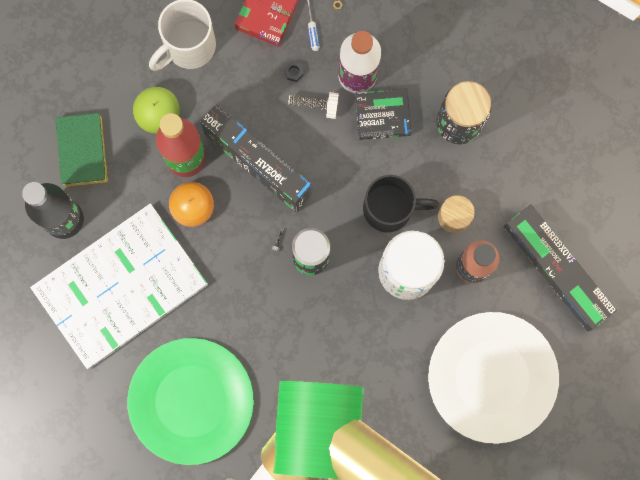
I'm wondering how far the bottle at pixel (52, 209) is from point (546, 273). In metres, please. Answer in JSON.
Answer: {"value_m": 0.71}
The cylinder at pixel (456, 214) — depth (metres)? Answer in JSON.
Answer: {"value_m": 2.05}
Give me the depth of the mug at pixel (184, 34). In metres, please. Answer in JSON.
Answer: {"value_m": 2.13}
What's the camera depth reading for the bottle at pixel (52, 209) (metres)? Answer in JSON.
Answer: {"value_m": 1.92}
The jar at pixel (411, 265) is how far from point (461, 398) (metres)? Answer in JSON.
Answer: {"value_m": 0.24}
